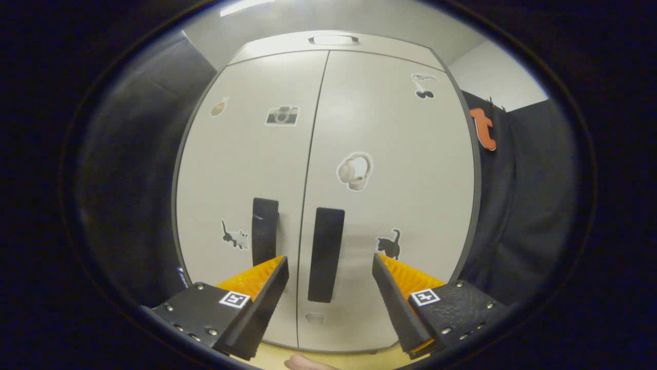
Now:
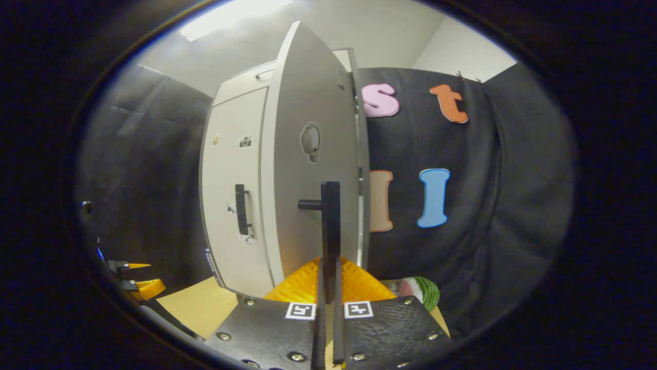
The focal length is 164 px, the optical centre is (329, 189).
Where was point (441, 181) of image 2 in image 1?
hidden
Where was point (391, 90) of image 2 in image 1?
hidden
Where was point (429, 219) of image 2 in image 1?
hidden
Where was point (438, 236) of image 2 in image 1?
hidden
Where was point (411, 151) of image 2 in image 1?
hidden
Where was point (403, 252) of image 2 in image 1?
hidden
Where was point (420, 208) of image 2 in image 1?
hidden
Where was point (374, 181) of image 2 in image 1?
hidden
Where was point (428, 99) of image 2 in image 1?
hidden
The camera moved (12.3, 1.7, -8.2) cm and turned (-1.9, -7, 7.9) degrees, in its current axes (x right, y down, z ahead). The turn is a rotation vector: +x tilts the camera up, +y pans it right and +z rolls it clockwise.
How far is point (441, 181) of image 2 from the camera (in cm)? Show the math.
In image 1: hidden, so can't triangulate
Depth ≈ 63.1 cm
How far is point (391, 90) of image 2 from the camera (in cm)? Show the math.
In image 1: hidden, so can't triangulate
Depth ≈ 66.0 cm
